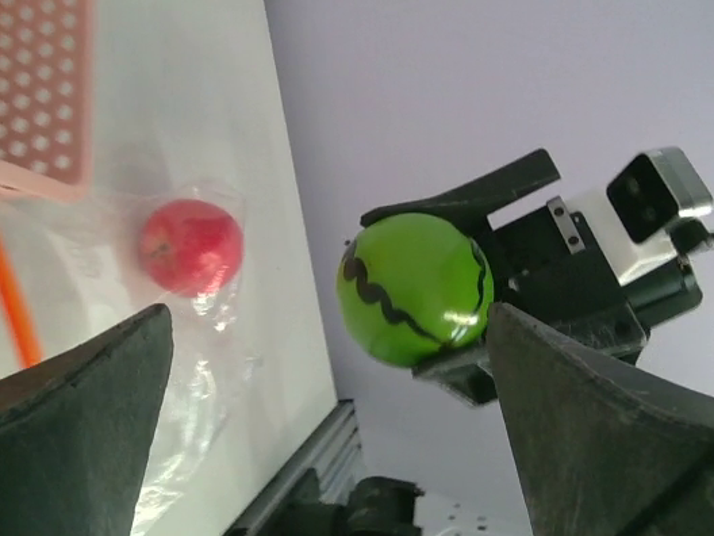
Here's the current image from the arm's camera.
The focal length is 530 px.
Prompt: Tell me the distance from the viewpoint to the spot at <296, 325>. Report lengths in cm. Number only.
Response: 71.5

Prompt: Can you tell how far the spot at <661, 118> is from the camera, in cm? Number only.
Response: 71.6

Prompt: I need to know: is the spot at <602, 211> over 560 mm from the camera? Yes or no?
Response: No

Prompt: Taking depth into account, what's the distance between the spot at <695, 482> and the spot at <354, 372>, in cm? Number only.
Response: 83.2

